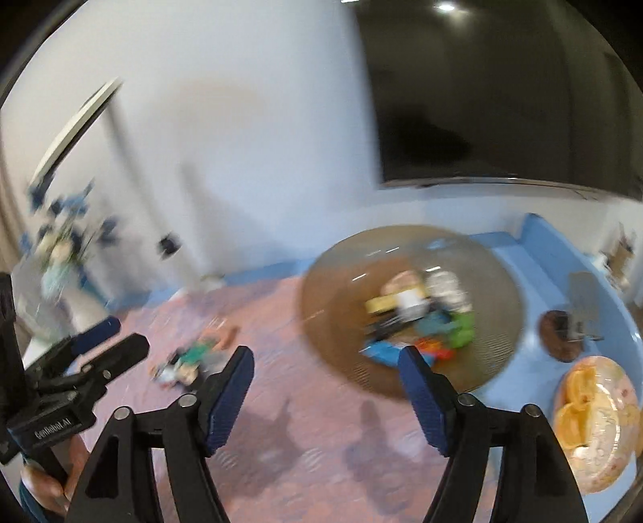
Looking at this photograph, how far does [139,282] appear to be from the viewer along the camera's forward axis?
506mm

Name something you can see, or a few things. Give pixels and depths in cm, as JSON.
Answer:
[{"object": "pink mat", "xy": [306, 427], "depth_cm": 23.4}, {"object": "round brown bowl", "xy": [334, 290], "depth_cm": 34.1}]

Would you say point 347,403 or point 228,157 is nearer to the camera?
point 347,403

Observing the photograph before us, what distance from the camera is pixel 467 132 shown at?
23.4 centimetres

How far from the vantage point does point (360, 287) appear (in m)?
0.359

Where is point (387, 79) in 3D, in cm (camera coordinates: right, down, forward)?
(7.2, -23.1, 20.3)

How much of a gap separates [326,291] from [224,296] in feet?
0.616

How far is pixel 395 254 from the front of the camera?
14.10 inches

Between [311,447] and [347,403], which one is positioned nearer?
[311,447]

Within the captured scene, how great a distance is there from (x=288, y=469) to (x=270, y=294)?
10.49 inches

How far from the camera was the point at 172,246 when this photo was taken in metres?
0.360

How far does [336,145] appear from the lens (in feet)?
1.132

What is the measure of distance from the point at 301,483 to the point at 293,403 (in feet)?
0.313

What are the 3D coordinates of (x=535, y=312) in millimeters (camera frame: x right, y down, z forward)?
(328, 44, 279)

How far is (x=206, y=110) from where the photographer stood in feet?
0.944

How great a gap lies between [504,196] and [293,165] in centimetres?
42.1

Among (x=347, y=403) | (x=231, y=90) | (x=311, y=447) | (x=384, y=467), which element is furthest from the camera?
(x=231, y=90)

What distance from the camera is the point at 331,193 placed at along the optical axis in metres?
0.399
